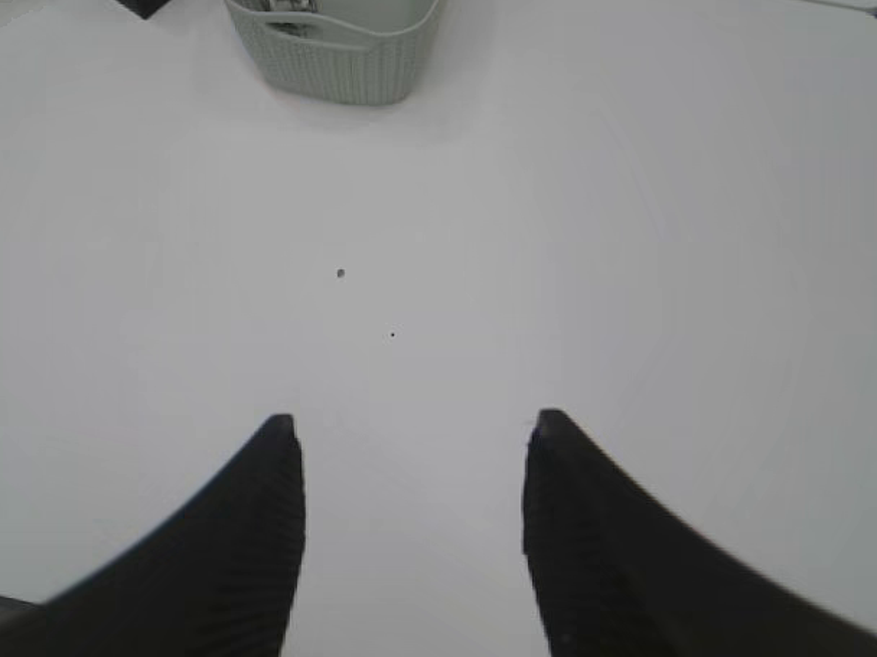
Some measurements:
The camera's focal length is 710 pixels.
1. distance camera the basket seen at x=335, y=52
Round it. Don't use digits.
Nineteen inches
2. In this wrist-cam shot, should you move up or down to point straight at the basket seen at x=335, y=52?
Up
